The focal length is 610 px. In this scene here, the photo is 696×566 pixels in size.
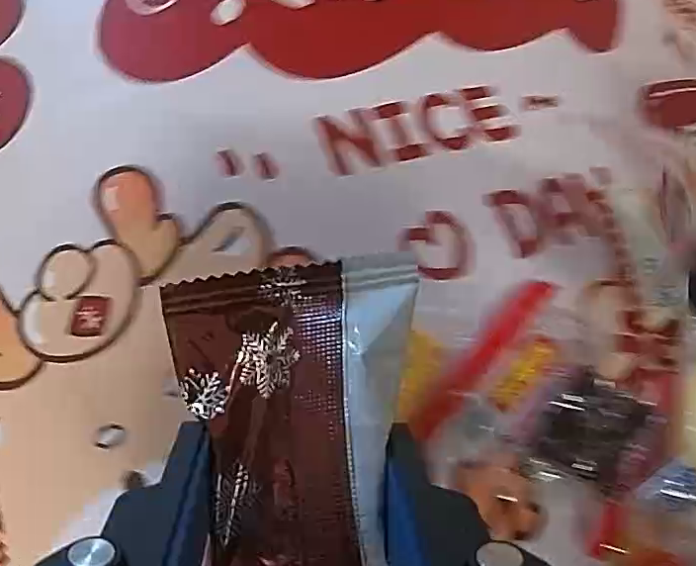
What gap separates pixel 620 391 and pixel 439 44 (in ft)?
0.608

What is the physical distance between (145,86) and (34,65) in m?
0.061

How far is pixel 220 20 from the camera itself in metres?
0.274

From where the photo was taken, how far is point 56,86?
247 millimetres

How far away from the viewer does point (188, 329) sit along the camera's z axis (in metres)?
0.120

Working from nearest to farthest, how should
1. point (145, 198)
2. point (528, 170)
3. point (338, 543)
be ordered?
point (338, 543), point (145, 198), point (528, 170)

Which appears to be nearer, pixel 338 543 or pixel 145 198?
pixel 338 543

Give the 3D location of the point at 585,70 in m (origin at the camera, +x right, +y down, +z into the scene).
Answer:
(0.131, -0.114, 0.298)

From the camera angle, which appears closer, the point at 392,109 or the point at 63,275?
the point at 63,275

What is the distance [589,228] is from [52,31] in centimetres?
27.4

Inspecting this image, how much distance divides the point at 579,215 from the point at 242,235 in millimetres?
149

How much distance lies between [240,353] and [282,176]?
13.9 cm

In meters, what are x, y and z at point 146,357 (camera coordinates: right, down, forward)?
(-0.072, 0.027, 0.208)

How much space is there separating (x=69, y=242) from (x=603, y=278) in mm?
222

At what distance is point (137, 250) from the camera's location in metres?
0.223

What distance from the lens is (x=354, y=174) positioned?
0.817 feet

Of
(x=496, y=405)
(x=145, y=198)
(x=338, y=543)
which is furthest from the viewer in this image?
(x=145, y=198)

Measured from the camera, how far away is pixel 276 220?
23.6 cm

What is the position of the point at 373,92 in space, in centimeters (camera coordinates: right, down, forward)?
(1.3, -8.6, 26.8)

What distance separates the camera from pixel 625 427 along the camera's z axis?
20.0cm

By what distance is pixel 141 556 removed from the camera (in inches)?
3.06

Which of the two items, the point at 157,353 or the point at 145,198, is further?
the point at 145,198

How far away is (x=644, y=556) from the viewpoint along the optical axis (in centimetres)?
18.8
